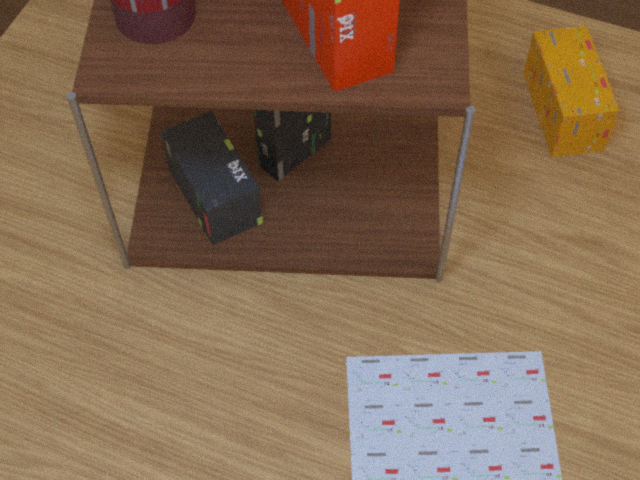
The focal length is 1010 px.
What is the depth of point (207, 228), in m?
1.129
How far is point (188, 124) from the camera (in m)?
1.151
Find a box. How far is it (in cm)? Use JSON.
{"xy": [570, 91], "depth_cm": 117.9}
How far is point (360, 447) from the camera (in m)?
1.030
